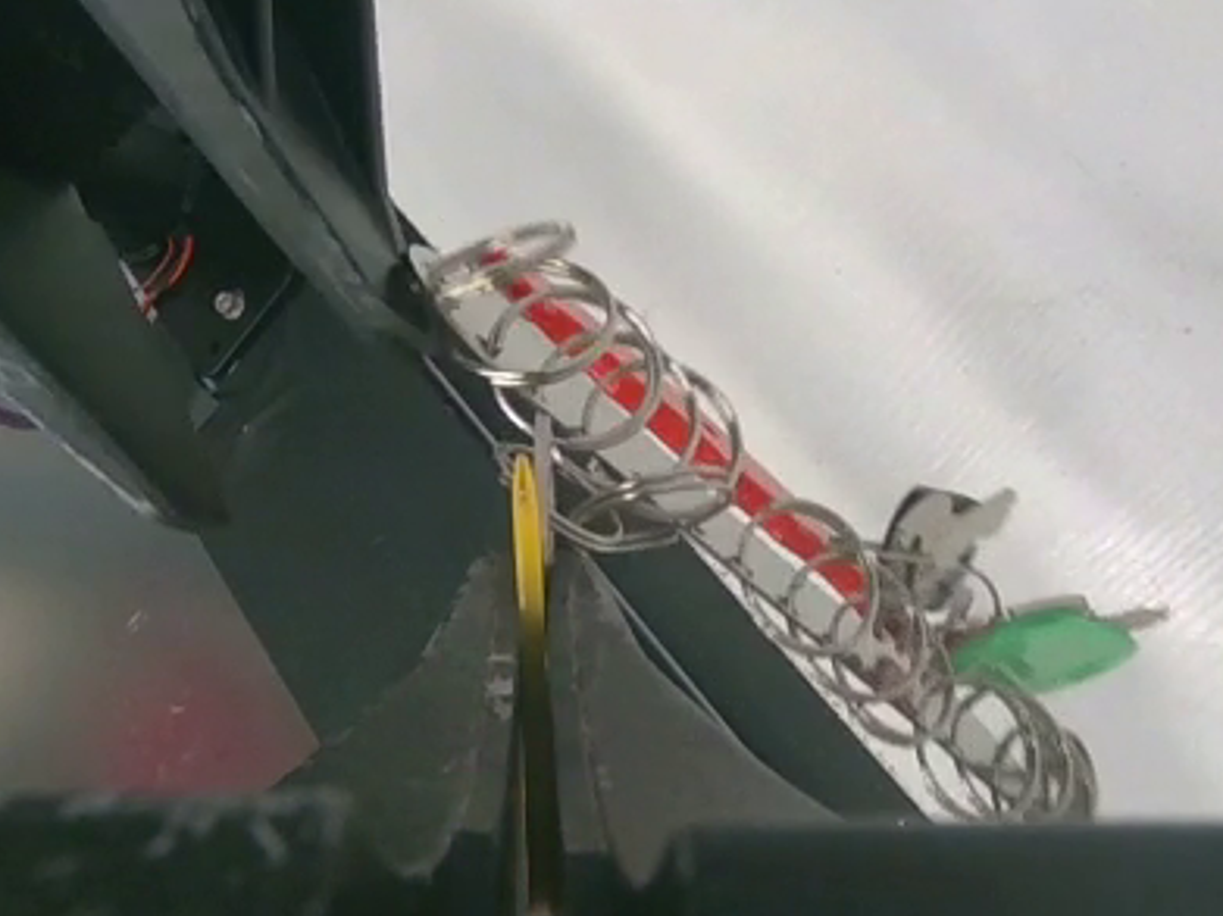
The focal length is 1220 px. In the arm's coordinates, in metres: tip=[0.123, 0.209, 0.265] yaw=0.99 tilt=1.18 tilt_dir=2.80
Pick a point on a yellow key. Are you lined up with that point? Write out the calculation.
Yellow key: at (527, 548)
Going straight down, the gripper lands at: (974, 667)
Error right in the picture ≈ 0.010 m (measured in the arm's xy plane; from this camera angle, the point appears left of the landing spot)
Error up in the picture ≈ 0.002 m
Picture right, in the arm's axes = (cos(yaw), sin(yaw)) = (cos(0.99), sin(0.99)) = (0.549, 0.836)
Picture up, in the arm's axes = (-sin(yaw), cos(yaw)) = (-0.836, 0.549)
Move = error right × picture right + error up × picture up = 0.010 × (0.549, 0.836) + 0.002 × (-0.836, 0.549) = (0.004, 0.009) m
Target = tip + move = (0.123, 0.209) + (0.004, 0.009) = (0.127, 0.218) m
Distance to move = √(0.004² + 0.009²) = 0.010 m
Lined up (within 0.02 m)? 0.010 < 0.02, so yes
